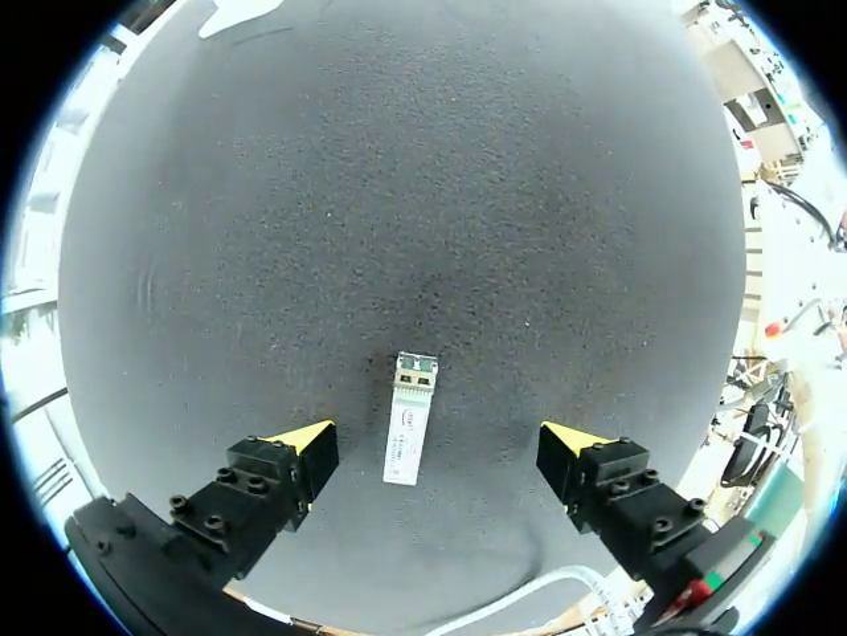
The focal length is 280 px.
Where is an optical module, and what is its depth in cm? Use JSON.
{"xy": [412, 419], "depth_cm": 9.7}
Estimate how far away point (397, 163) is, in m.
0.091
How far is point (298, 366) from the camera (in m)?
0.100
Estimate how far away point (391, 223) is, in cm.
9.5
